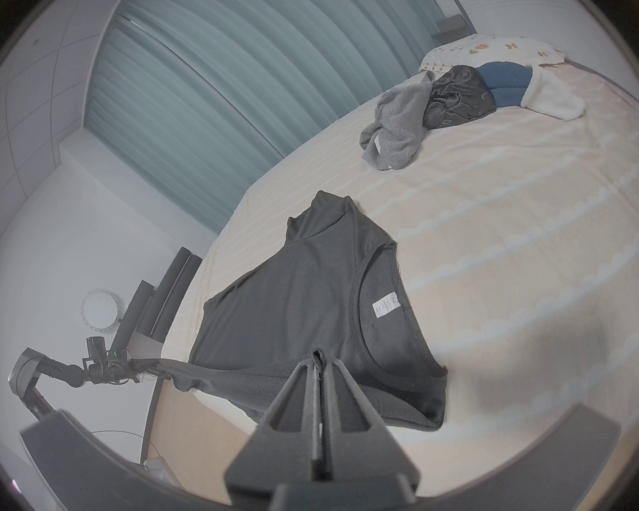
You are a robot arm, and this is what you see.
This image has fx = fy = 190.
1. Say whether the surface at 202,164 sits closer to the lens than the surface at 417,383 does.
No.
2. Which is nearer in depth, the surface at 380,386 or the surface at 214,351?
The surface at 380,386.
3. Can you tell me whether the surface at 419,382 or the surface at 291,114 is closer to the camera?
The surface at 419,382.
